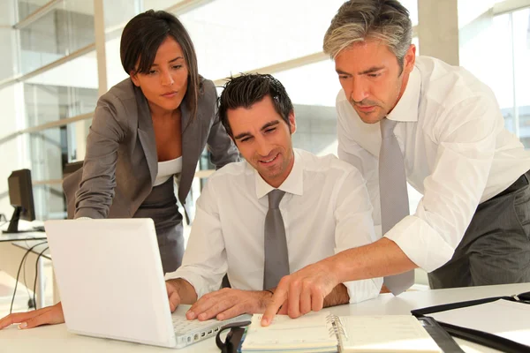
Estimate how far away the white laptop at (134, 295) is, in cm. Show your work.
Opposite edges: (64, 316), (249, 316)
True size ≈ 34.0 cm
Size in pixels = 249 − 64 = 185 px
Focal length ≈ 520 px
Distance from the camera = focal length × true size ÷ size in pixels = 520 × 34.0 ÷ 185 = 95.6 cm
